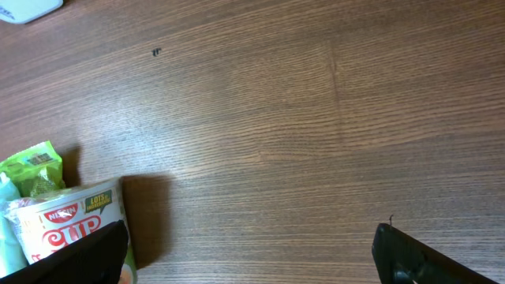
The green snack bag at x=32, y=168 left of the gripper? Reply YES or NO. YES
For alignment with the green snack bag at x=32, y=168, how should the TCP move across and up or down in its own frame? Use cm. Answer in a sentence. It's 24.2 centimetres left and 7.3 centimetres down in the gripper's frame.
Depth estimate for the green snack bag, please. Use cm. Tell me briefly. Roughly 28.1 centimetres.
